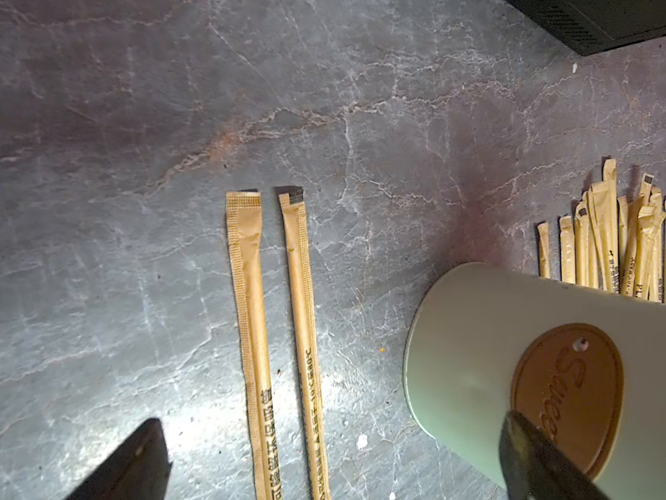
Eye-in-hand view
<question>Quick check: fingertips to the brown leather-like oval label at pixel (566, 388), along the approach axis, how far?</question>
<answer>46 millimetres</answer>
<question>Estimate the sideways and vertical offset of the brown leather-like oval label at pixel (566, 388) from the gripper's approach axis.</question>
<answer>91 millimetres right and 39 millimetres down</answer>
